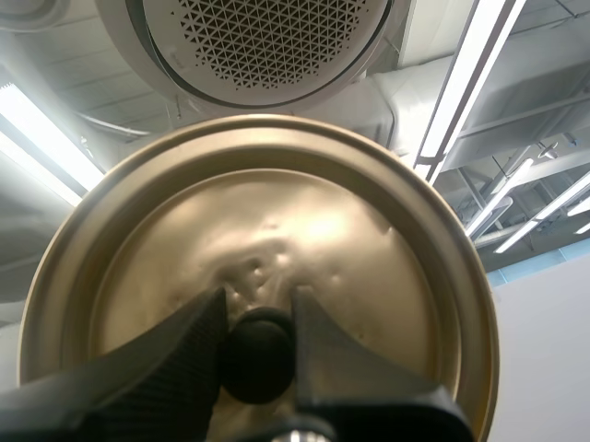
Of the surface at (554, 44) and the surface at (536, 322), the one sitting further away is the surface at (554, 44).
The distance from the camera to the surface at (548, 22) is 2.20 m.
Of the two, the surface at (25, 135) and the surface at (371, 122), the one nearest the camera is the surface at (25, 135).
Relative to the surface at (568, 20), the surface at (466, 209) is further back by 2.70 m.
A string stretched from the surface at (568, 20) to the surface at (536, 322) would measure 2.46 m.
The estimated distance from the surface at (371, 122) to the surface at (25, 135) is 1.57 m.
